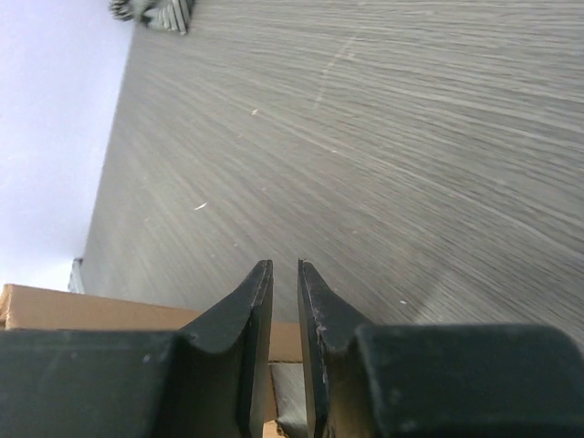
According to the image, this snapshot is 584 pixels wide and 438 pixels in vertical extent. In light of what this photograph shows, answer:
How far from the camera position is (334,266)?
0.243 m

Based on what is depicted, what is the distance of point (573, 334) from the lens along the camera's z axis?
14.4 centimetres

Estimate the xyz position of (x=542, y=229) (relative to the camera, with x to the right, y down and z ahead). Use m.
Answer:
(0.112, 0.003, 0.155)

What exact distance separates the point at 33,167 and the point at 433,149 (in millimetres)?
774

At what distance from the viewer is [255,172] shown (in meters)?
0.321

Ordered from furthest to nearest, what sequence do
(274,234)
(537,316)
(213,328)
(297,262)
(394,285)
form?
(274,234) > (297,262) > (394,285) > (537,316) > (213,328)

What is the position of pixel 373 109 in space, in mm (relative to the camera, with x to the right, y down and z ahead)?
(55, -73, 228)

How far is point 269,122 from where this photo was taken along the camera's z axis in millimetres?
311

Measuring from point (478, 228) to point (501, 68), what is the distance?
0.078 metres

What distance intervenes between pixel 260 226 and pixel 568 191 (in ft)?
0.701

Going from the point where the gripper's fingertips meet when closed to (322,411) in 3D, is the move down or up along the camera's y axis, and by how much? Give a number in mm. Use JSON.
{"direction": "down", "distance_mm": 18}

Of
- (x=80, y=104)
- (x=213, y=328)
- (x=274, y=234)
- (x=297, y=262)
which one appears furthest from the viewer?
(x=80, y=104)

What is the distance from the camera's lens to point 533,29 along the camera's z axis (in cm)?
16.4

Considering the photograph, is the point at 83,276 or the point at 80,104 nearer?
the point at 80,104

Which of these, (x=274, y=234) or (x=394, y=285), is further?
(x=274, y=234)

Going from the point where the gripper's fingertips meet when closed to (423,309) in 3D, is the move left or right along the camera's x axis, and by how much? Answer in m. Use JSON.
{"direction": "right", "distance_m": 0.076}

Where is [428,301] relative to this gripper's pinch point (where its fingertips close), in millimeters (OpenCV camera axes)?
(78, 24, 42)

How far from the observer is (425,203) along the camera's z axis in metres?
0.197

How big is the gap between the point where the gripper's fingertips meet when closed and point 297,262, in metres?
0.122

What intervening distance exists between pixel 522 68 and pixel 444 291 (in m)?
0.113

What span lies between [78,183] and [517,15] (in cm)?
81.4

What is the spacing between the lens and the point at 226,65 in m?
0.375

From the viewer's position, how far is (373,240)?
0.725 feet

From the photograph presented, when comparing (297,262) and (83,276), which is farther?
(83,276)

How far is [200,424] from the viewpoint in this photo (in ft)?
0.155

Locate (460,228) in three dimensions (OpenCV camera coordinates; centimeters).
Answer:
(8.8, 0.3, 18.2)

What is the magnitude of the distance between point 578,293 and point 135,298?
0.517m
